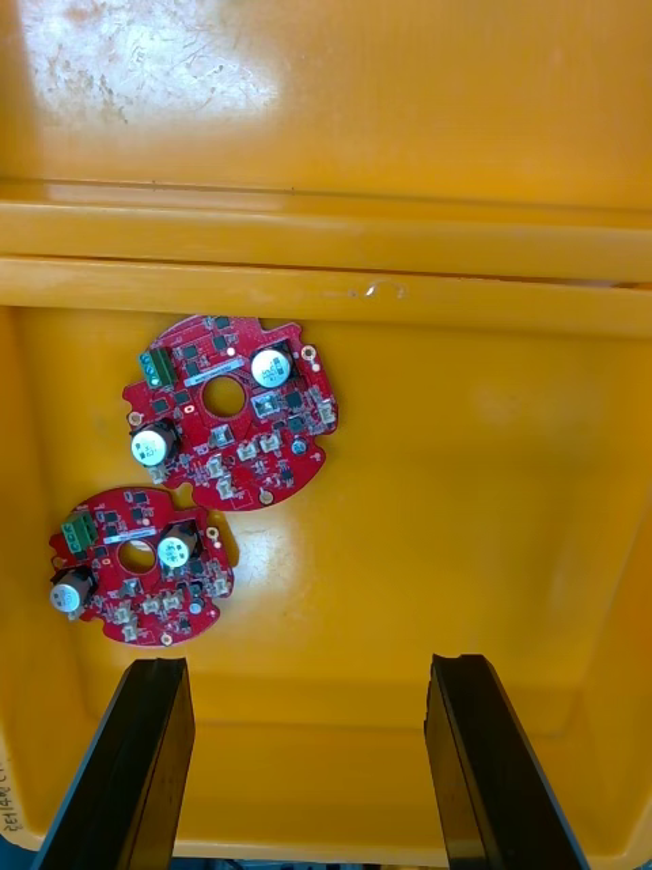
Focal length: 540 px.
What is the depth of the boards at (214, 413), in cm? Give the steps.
Actual size: about 9.2 cm
Edge pixels: (132, 409), (336, 419)
Size in the image = sqrt((336 - 132)^2 + (419 - 409)^2) = 204 px
Distance = focal length * actual size / size in the image = 540 * 9.2 / 204 = 24.4 cm
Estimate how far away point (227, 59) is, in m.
0.193
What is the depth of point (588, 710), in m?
0.298
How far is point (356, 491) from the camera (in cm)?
26.3
